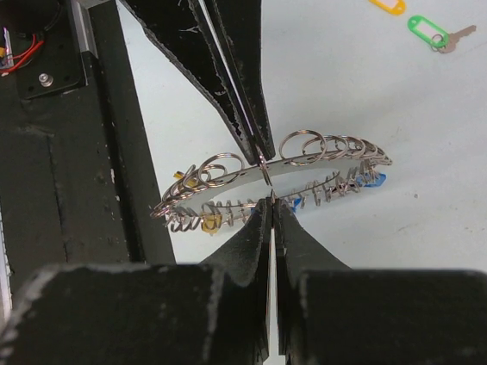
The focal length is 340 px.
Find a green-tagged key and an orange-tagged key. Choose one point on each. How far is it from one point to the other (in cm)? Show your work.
Green-tagged key: pixel (421, 27), depth ≈ 37.8 cm
Orange-tagged key: pixel (394, 5), depth ≈ 38.4 cm
Offset in the image plane ≈ 3.9 cm
Depth offset = 38.4 − 37.8 = 0.6 cm
Straight-line distance = √(offset in the image plane² + depth offset²) = √(3.9² + 0.6²) = 3.9 cm
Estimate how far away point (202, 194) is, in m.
0.185
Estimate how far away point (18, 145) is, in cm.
35.6
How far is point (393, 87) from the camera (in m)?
0.365
